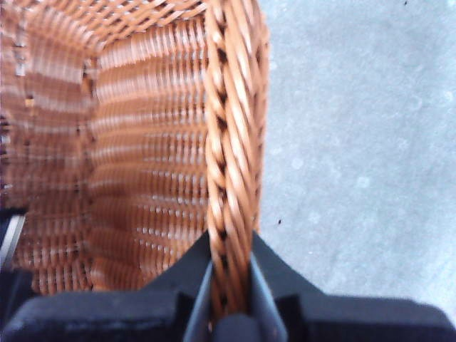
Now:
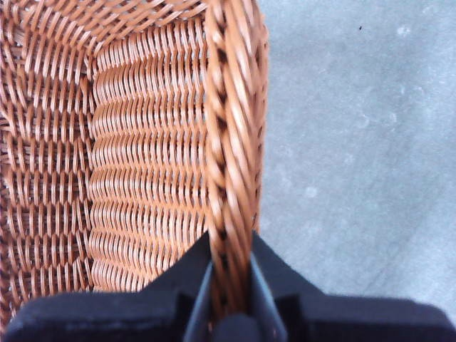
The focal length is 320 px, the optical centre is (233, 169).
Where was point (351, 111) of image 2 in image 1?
[402, 93]
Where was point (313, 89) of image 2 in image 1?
[357, 72]
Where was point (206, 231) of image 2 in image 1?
moved
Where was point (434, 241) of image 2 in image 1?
out of view
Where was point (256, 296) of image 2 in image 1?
on the gripper
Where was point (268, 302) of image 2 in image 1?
on the gripper
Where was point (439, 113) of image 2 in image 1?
out of view
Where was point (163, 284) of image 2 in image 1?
on the gripper
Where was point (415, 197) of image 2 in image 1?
out of view
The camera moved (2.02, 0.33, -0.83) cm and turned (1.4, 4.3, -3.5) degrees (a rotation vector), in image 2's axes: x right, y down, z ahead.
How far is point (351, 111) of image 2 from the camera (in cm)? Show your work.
In image 1: (402, 93)
Lens distortion: small
With the camera's turn undone = (402, 93) rotated by (-1.4, -4.3, 3.5) degrees = (376, 113)
Parallax in x = 376 - 351 = 25 px
Pixels from centre = 376 - 233 = 143 px
Depth = (focal length × move right - pixels from centre × move ahead) / parallax = (320 × 2.02 - 143 × (-0.83)) / 25 = (646.4 - (-118.69)) / 25 = 765.09 / 25 = 30.6 cm
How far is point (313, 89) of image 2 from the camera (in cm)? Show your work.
In image 1: (357, 72)
Lens distortion: small
With the camera's turn undone = (357, 72) rotated by (-1.4, -4.3, 3.5) degrees = (335, 90)
Parallax in x = 335 - 313 = 22 px
Pixels from centre = 335 - 233 = 102 px
Depth = (focal length × move right - pixels from centre × move ahead) / parallax = (320 × 2.02 - 102 × (-0.83)) / 22 = (646.4 - (-84.66)) / 22 = 731.06 / 22 = 33.2 cm
